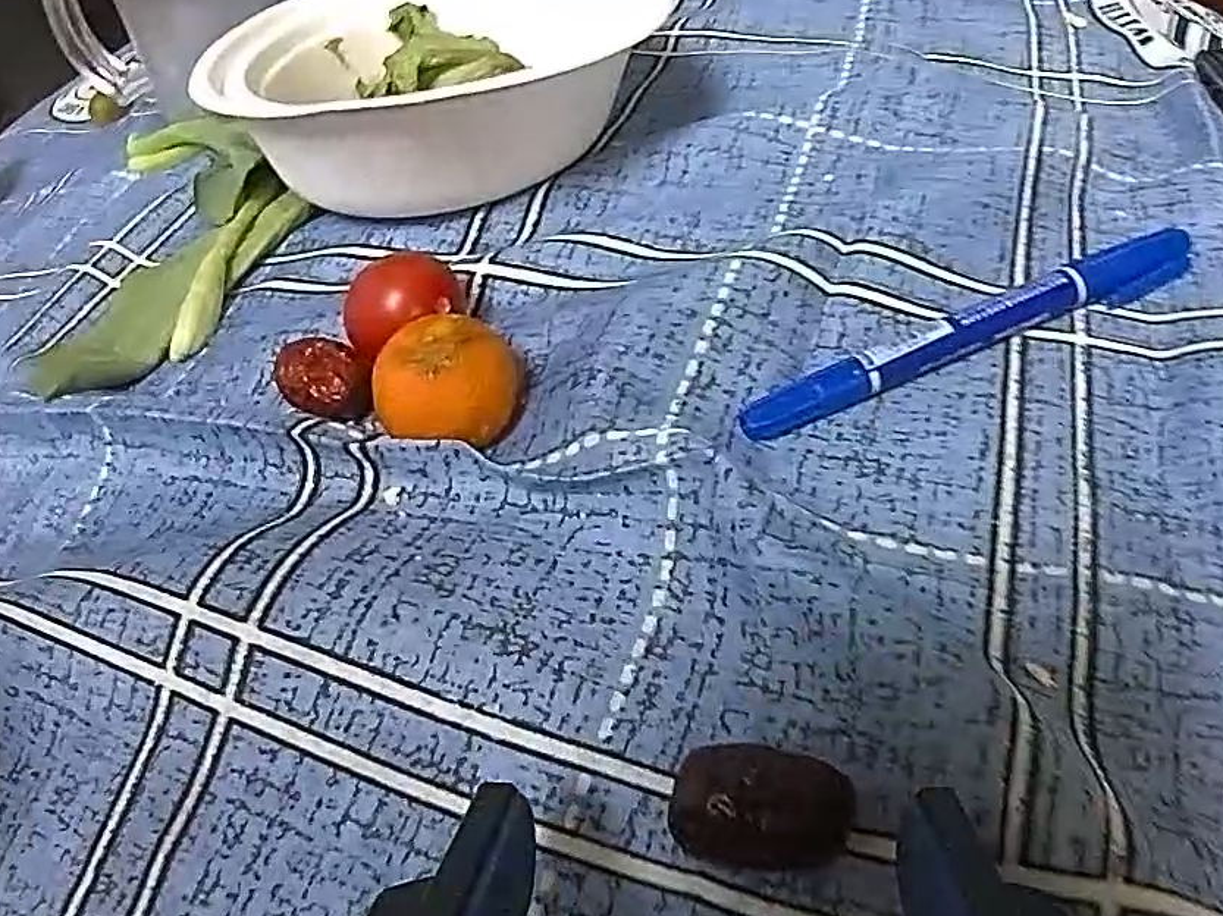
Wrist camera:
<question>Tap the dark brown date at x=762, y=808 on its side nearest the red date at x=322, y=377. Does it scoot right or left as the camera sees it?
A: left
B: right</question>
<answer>B: right</answer>
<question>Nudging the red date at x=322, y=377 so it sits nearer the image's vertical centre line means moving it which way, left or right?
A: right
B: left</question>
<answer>A: right</answer>
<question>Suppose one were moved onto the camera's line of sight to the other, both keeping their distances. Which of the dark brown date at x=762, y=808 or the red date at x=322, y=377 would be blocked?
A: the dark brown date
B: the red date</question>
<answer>B: the red date</answer>
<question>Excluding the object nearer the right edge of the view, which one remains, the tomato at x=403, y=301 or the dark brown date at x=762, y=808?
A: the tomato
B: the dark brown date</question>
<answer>A: the tomato</answer>
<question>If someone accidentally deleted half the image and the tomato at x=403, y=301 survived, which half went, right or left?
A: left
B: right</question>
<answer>B: right</answer>
